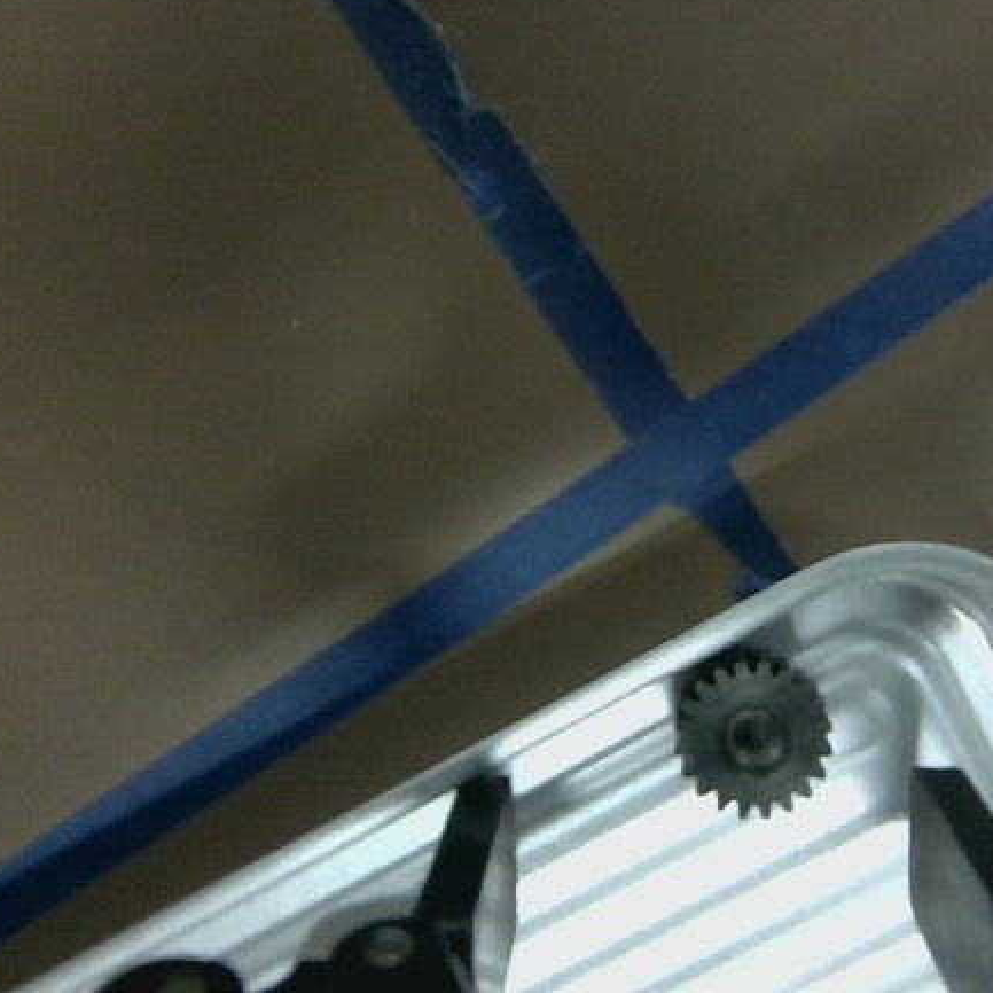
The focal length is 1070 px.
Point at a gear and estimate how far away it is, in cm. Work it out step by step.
Position in the image: (751, 716)
Edge pixels: (753, 652), (753, 806)
Size in pixels = 806 − 652 = 154 px
Actual size ≈ 2.1 cm
Distance = focal length × actual size ÷ size in pixels = 1070 × 2.1 ÷ 154 = 14.6 cm
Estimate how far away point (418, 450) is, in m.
0.15
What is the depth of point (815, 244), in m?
0.15
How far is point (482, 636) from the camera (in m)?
0.16
